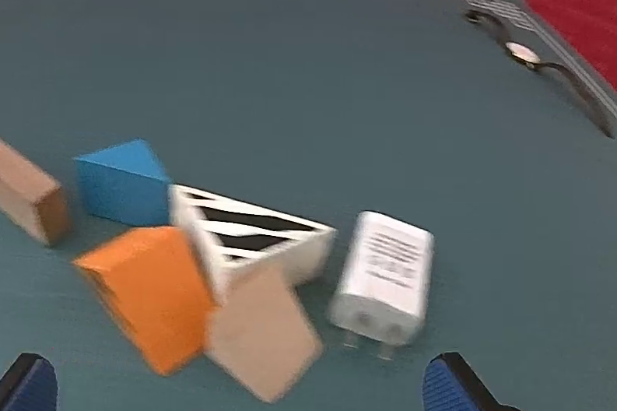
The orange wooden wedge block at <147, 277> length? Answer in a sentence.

The length of the orange wooden wedge block at <147, 277> is about 48 millimeters.

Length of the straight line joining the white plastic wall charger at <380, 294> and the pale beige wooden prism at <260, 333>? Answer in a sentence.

Measured in 3D, the distance from the white plastic wall charger at <380, 294> to the pale beige wooden prism at <260, 333> is 43 millimeters.

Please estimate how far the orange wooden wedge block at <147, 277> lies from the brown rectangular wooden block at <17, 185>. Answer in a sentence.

The vector from the orange wooden wedge block at <147, 277> to the brown rectangular wooden block at <17, 185> has a length of 63 millimeters.

